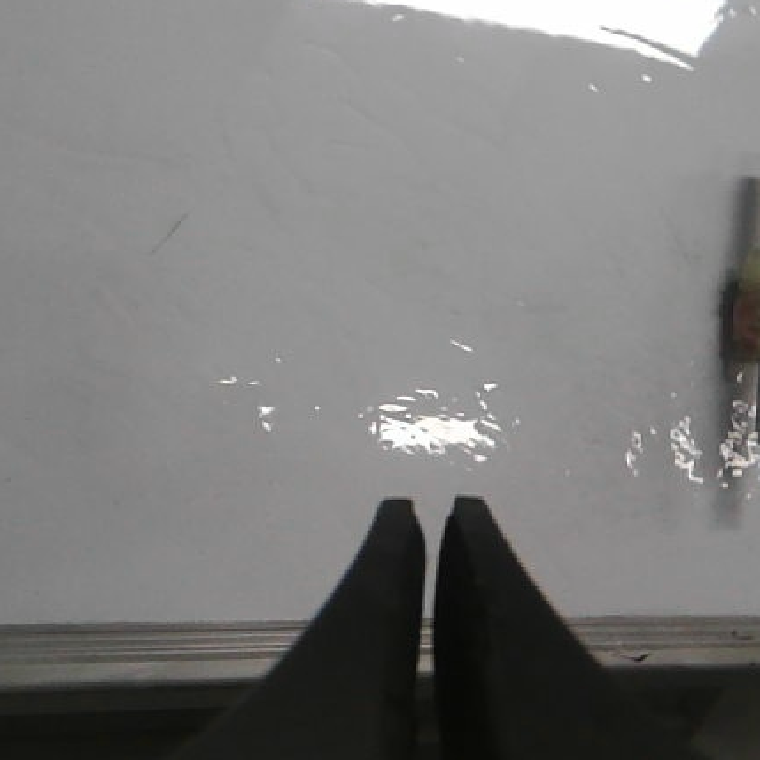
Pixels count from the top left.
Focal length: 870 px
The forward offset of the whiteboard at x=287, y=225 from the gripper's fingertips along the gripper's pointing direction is 0.182 metres.
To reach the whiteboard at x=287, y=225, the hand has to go left.
